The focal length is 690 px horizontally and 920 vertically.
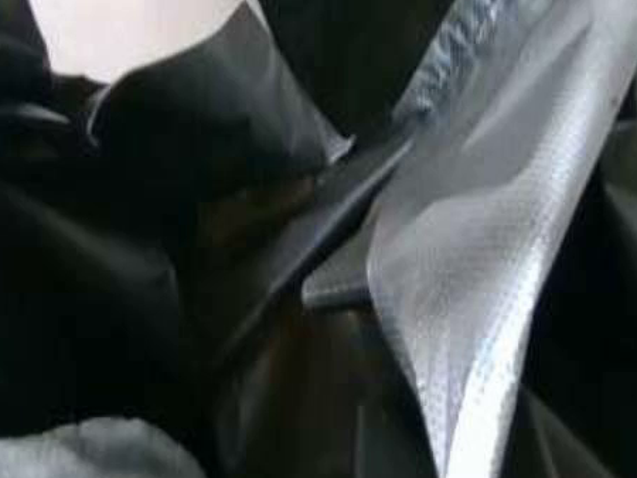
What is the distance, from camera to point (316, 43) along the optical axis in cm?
47.0

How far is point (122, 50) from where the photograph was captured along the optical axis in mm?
617

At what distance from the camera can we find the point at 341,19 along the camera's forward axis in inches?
18.05

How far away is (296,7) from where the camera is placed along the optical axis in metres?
0.463
